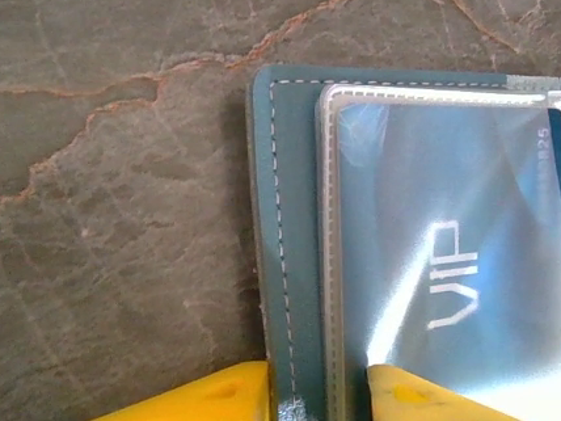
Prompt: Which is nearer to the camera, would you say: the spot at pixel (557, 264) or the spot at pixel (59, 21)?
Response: spot at pixel (59, 21)

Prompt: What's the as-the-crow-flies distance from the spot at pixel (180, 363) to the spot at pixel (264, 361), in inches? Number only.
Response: 0.6

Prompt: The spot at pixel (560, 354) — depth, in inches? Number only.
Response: 4.3

